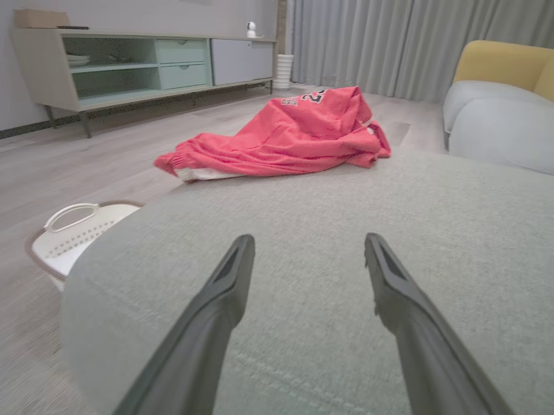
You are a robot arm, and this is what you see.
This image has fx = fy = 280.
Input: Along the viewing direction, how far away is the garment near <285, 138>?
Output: 14.9 in.
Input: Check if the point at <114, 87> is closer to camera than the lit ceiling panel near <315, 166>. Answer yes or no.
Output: No lit ceiling panel visible.
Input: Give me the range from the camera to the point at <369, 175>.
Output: 13.9 in.
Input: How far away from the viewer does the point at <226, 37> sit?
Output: 86.6 in.
